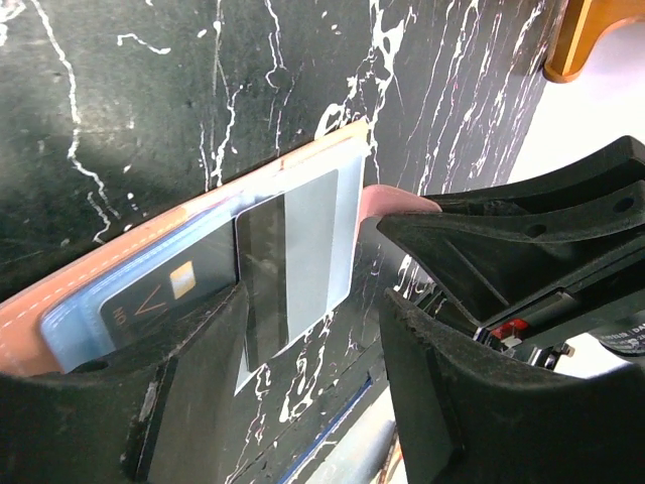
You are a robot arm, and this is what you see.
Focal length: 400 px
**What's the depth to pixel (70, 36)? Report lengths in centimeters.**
7.9 centimeters

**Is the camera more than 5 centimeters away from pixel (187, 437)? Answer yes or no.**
yes

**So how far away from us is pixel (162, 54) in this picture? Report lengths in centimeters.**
9.5 centimeters

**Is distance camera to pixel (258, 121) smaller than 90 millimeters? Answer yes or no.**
no

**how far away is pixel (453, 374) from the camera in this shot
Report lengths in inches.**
2.8 inches

